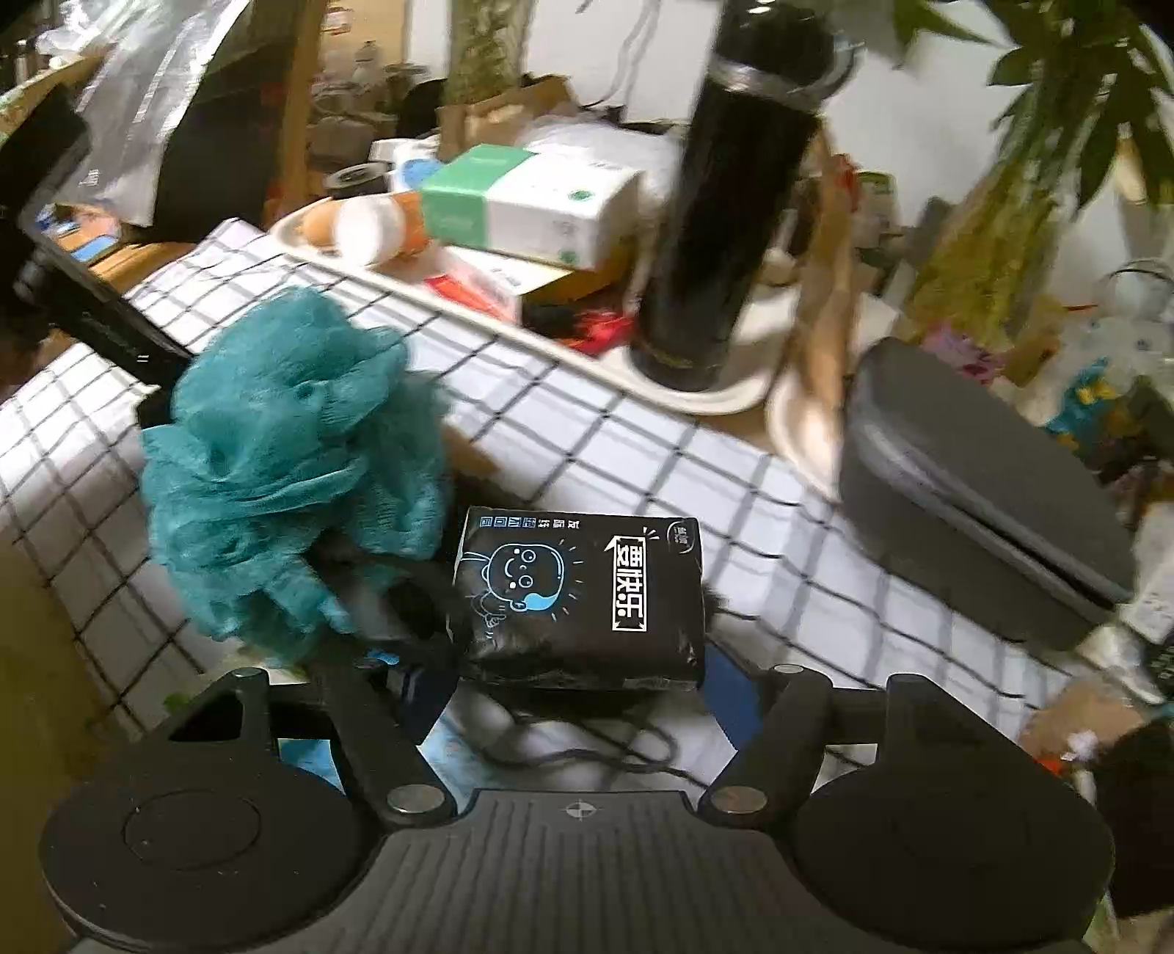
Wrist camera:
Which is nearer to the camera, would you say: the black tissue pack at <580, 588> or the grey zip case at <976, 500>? The black tissue pack
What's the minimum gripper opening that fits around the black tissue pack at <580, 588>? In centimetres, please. Approximately 6.2 centimetres
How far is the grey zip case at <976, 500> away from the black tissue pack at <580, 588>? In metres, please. Approximately 0.200 metres
